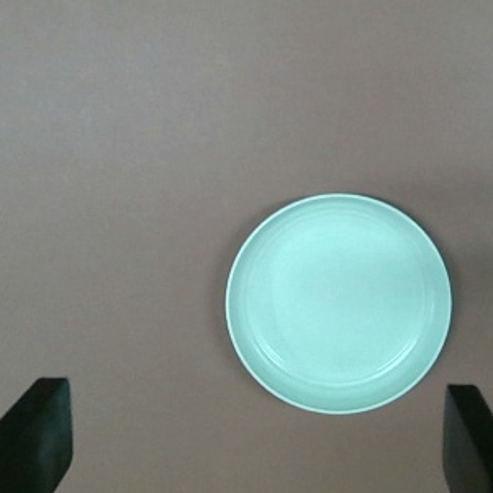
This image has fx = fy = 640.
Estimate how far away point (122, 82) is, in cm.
57.5
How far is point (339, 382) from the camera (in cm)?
58.6
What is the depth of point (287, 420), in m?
0.596
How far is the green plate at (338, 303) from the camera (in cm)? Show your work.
Physical span ≈ 20.2 cm
Edges: (225, 303), (452, 303)
Apparent span = 452 - 225 = 227 px
Depth = focal length × physical span / apparent span = 640 × 20.2 / 227 = 57.0 cm
